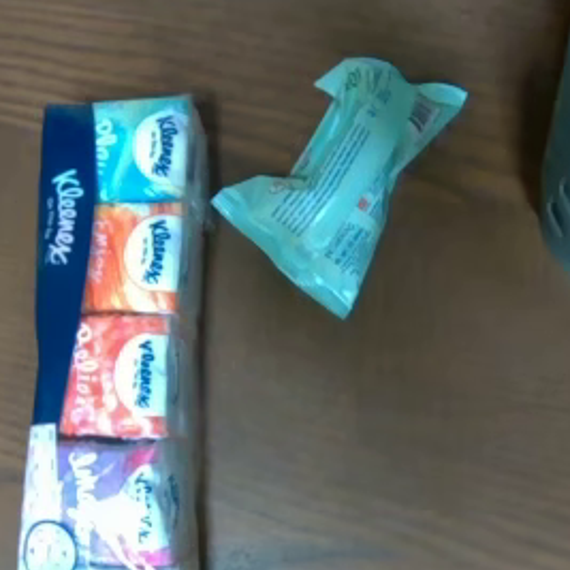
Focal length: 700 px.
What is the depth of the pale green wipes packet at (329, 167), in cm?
33.3
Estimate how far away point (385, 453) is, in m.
0.345
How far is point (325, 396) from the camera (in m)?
0.353
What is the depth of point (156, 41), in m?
0.392
